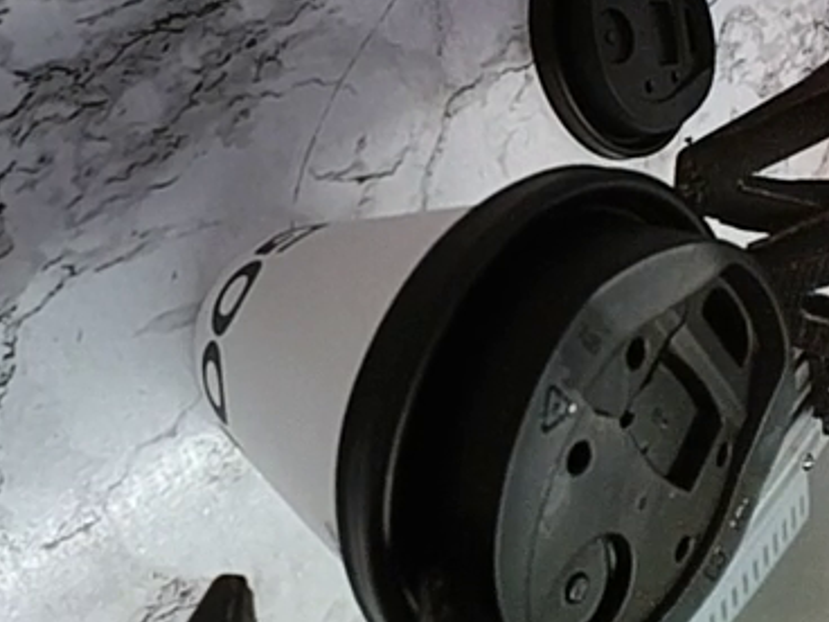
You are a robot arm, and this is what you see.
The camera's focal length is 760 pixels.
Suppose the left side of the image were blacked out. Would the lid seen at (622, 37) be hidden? no
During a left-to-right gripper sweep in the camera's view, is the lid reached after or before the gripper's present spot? after
